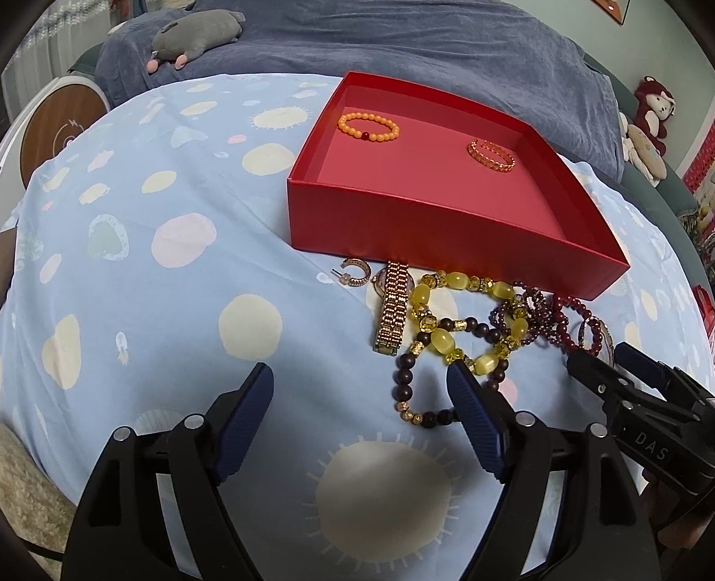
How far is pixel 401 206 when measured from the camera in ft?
0.41

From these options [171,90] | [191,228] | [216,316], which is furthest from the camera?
[171,90]

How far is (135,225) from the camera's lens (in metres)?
0.15

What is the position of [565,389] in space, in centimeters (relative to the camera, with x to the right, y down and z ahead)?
(13.0, 6.3, 13.1)

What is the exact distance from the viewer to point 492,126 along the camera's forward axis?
277 mm

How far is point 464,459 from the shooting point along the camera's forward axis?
0.351 feet

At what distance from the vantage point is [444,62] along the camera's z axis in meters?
0.78

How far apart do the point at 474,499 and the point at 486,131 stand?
369 mm

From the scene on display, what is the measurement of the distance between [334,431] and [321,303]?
2.49 inches

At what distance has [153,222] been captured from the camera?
154mm

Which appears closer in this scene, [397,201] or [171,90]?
[397,201]

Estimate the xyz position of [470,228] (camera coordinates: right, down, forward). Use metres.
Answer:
(0.057, -0.031, 0.130)

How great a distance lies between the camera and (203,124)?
237 mm

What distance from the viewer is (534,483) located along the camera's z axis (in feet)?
0.15

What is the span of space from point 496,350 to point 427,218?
0.08 meters

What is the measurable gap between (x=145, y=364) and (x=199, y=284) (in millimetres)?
53

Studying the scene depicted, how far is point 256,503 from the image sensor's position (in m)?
0.09

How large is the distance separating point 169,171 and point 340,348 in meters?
0.21

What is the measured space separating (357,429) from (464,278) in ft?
0.34

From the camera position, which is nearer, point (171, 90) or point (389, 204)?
point (389, 204)

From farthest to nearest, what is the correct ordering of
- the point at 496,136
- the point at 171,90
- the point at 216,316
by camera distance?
the point at 171,90, the point at 496,136, the point at 216,316

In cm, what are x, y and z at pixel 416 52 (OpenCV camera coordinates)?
(23.2, -93.8, 78.7)

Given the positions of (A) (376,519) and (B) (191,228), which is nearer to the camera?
(A) (376,519)
